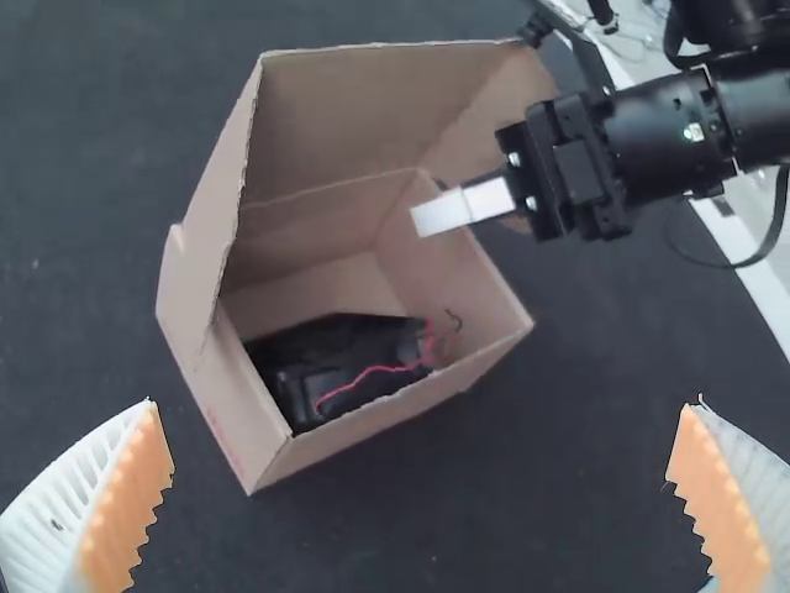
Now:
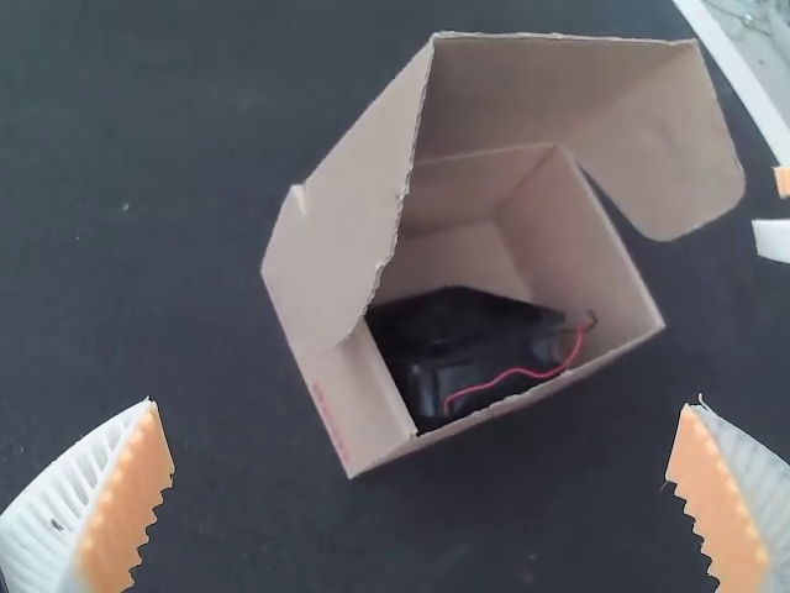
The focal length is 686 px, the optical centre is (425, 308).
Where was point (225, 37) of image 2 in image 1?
[115, 104]
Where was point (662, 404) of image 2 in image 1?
[554, 407]
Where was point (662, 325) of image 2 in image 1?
[531, 324]
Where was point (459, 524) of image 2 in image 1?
[359, 532]
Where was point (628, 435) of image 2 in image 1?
[522, 439]
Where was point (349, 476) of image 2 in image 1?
[248, 493]
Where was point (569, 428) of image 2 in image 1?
[459, 436]
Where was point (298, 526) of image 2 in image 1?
[206, 542]
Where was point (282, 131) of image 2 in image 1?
[168, 186]
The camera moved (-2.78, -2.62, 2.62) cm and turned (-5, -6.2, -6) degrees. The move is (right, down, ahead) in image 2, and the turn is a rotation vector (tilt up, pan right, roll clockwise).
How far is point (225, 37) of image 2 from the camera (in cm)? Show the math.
In image 1: (115, 104)
Lens distortion: too large to triangulate
Estimated depth: about 45.1 cm
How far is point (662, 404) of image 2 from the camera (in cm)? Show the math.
In image 1: (554, 407)
Lens distortion: too large to triangulate
Estimated depth: about 46.5 cm
